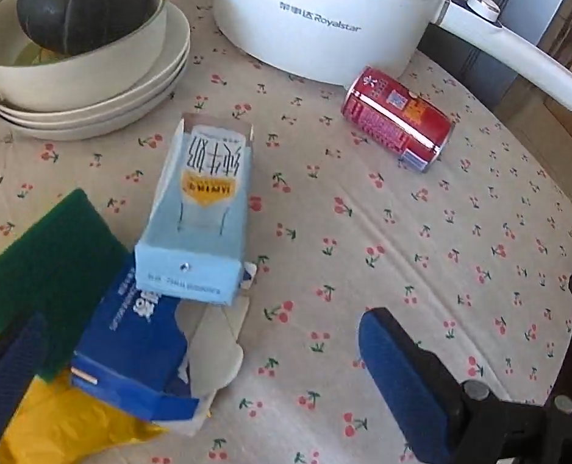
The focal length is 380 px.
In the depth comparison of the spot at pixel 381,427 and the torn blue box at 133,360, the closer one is the torn blue box at 133,360.
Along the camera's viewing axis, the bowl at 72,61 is 7 inches out.
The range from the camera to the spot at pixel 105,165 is 9 inches.
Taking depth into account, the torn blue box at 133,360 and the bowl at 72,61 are 7 inches apart.
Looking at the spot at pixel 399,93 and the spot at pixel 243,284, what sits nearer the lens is the spot at pixel 243,284.
